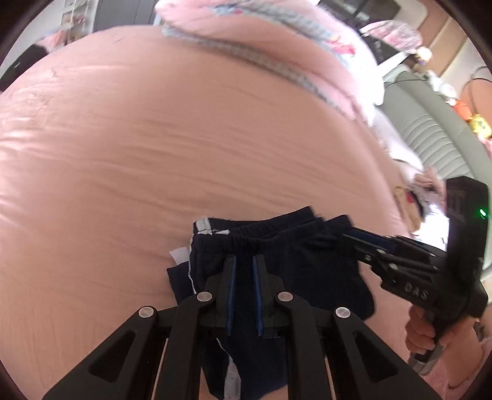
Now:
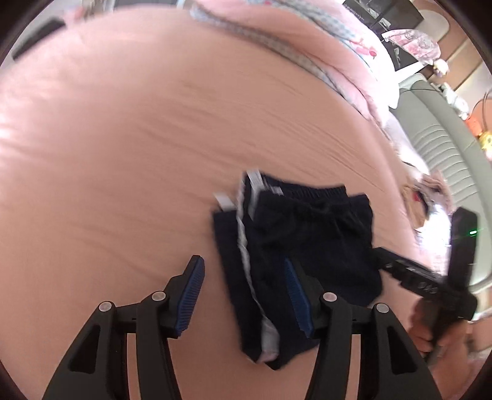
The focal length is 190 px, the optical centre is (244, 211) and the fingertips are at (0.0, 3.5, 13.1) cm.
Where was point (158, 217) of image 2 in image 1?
[118, 280]
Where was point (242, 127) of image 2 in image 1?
[206, 162]
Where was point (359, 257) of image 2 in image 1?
[340, 277]
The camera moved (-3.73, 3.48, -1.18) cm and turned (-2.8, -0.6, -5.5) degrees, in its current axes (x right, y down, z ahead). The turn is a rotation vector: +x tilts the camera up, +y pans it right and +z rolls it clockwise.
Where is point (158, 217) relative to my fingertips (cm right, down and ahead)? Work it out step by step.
Same point in image 1: (118, 280)
Lens distortion: too large to triangulate
Estimated depth ≈ 13.7 cm
Right of the camera ≈ -6.6 cm
Down from the camera ≈ 0.4 cm
Offset = (right, down, depth) - fingertips = (-6.6, 0.4, 13.7) - (0.0, 3.5, 13.1) = (-6.6, -3.1, 0.6) cm
Between the fingers? no
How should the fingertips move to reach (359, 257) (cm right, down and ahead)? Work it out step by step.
Same point in image 1: (340, 277)
Lens distortion: too large to triangulate
Estimated depth ≈ 20.4 cm
Right of the camera ≈ 14.7 cm
Down from the camera ≈ 5.7 cm
Offset = (right, down, depth) - fingertips = (14.7, 5.7, 20.4) - (0.0, 3.5, 13.1) = (14.7, 2.2, 7.3) cm
Between the fingers? no
